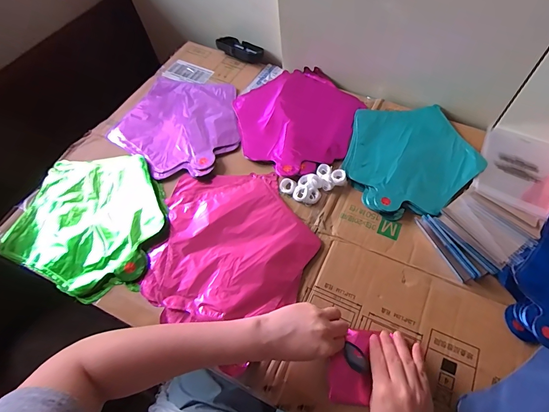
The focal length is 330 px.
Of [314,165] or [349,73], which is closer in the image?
[314,165]

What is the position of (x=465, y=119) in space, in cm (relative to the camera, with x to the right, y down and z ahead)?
(39.0, -17.7, 64.1)

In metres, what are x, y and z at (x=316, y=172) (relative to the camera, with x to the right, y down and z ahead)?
(0.076, -0.060, 0.578)

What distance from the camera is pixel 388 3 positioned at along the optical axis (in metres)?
0.562

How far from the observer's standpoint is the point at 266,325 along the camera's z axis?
40.0cm

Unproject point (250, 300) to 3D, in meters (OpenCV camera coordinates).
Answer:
(-0.032, 0.136, 0.477)

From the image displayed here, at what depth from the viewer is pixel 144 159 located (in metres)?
0.617

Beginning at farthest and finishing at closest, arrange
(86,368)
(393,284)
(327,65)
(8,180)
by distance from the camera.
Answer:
(8,180) → (327,65) → (393,284) → (86,368)

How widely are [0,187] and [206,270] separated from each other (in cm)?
111.1

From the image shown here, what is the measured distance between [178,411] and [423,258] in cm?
48.8

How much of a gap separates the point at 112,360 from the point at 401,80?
657 mm

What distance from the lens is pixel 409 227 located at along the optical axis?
0.523 metres

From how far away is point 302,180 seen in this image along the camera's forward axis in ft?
1.881

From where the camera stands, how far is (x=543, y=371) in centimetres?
40.2

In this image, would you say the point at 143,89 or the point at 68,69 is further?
the point at 68,69

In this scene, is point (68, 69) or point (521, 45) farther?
point (68, 69)

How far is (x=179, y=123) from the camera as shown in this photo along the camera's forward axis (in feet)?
2.191

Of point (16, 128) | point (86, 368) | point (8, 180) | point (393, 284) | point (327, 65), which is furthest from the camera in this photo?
point (8, 180)

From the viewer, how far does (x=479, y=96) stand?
0.613 m

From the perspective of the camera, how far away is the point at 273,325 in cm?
40.0

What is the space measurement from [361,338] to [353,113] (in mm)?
427

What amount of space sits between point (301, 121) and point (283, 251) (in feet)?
0.912

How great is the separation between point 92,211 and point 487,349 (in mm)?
640
